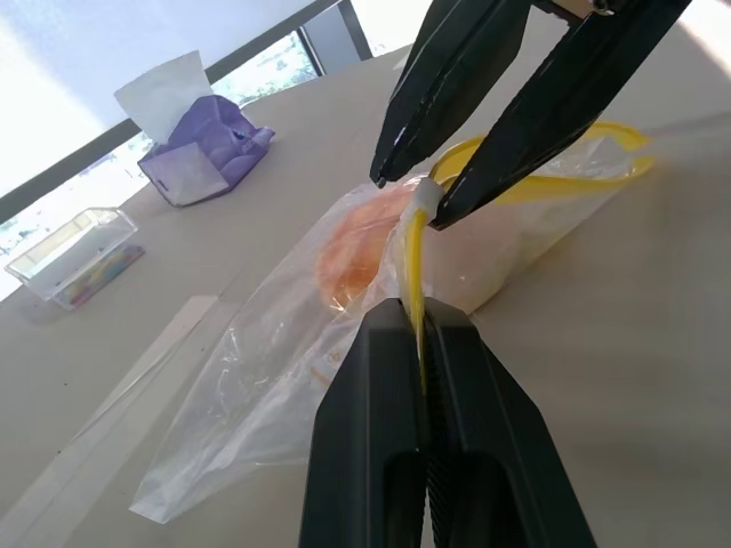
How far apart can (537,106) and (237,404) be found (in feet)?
0.547

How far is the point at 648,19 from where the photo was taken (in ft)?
0.297

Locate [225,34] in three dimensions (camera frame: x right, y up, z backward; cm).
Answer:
(-28.2, 49.8, -90.2)

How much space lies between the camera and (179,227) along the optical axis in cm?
44.0

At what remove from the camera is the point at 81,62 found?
2.358ft

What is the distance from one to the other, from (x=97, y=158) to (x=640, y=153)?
0.784 meters

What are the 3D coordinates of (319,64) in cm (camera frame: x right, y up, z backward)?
(-14.8, 70.4, -146.0)

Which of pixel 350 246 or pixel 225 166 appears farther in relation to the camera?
pixel 225 166

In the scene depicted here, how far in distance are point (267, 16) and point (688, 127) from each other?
994 millimetres

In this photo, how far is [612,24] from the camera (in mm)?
91

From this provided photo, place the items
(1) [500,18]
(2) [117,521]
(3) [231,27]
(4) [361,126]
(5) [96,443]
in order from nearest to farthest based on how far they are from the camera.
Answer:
(1) [500,18] < (2) [117,521] < (5) [96,443] < (4) [361,126] < (3) [231,27]

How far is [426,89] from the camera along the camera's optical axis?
10.4 centimetres

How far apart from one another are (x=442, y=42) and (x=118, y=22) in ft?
2.867

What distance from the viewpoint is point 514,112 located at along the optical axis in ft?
0.327

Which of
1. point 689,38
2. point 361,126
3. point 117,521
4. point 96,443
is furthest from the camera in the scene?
point 361,126

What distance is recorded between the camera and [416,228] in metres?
0.089

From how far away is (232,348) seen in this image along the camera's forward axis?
23.6cm

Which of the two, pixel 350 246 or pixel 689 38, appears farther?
pixel 689 38

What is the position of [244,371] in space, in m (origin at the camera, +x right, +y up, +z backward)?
(-0.057, -0.044, -0.216)

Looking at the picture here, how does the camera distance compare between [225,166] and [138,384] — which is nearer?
[138,384]

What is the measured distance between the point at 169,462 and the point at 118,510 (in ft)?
0.084

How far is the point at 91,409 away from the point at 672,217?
30.2cm

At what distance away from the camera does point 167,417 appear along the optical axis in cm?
21.6
